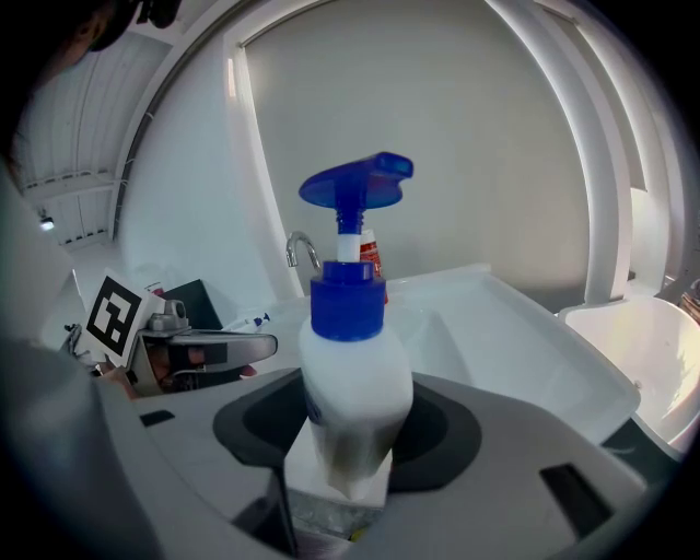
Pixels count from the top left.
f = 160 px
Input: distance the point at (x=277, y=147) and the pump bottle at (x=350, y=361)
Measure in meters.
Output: 0.872 m
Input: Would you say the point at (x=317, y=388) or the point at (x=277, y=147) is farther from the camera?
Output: the point at (x=277, y=147)
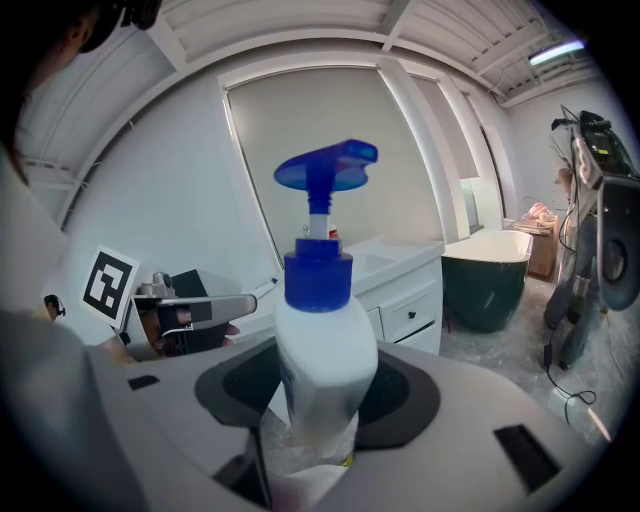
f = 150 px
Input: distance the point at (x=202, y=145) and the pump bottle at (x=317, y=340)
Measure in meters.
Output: 1.313 m
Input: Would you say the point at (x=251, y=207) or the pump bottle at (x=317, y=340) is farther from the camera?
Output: the point at (x=251, y=207)
